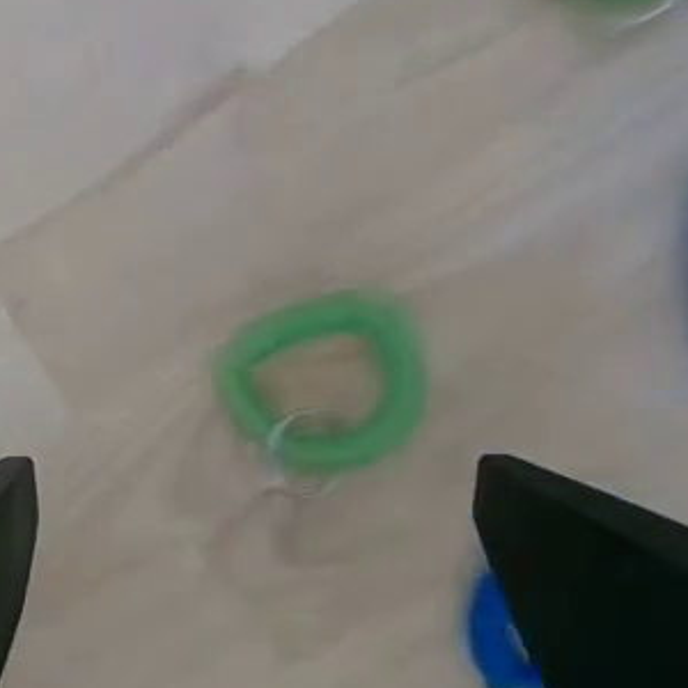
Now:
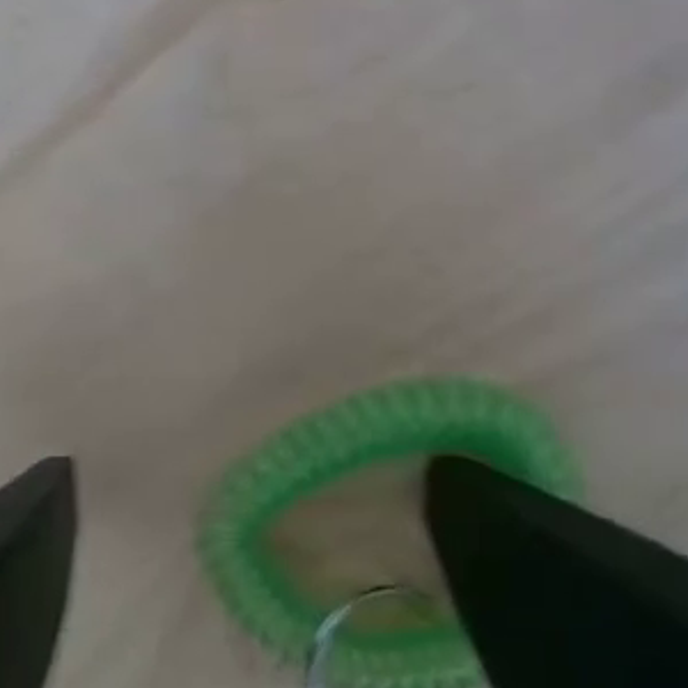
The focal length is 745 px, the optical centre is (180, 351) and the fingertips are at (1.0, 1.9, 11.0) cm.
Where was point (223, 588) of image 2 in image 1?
[226, 407]
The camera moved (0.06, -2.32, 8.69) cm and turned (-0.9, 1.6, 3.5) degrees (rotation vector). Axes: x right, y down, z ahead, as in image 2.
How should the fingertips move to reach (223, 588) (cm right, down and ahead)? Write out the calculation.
In image 1: (226, 407)
Lens distortion: small
Without the rotation = (226, 407) rotated by (0.9, -1.6, -3.5) degrees = (208, 393)
Shift in y = 393 - 588 = -195 px
Pixels from centre = 393 - 351 = 42 px
Depth = (focal length × move down - pixels from centre × move ahead) / shift = (745 × (-2.32) - 42 × 8.69) / (-195) = (-1728.4 - 364.98) / (-195) = -2093.38 / (-195) = 10.7 cm
Right of the camera = (x - centre x) × depth / focal length = (223 - 180) × 10.7 / 745 = 0.6 cm
Down from the camera = (y - centre y) × depth / focal length = (588 - 351) × 10.7 / 745 = 3.4 cm
From the fingertips = (right, down, depth) - fingertips = (0.6, 3.4, 10.7) - (1.0, 1.9, 11.0) = (-0.4, 1.5, -0.3) cm
Would the fingertips close on that exact spot? maybe
